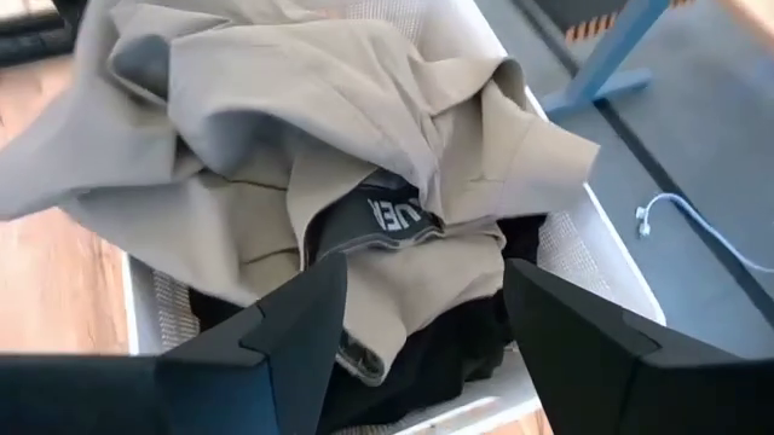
<question>Is the cloth at pixel (243, 104) positioned less than 7 cm from the arm's fingertips? (yes/no)</question>
<answer>No</answer>
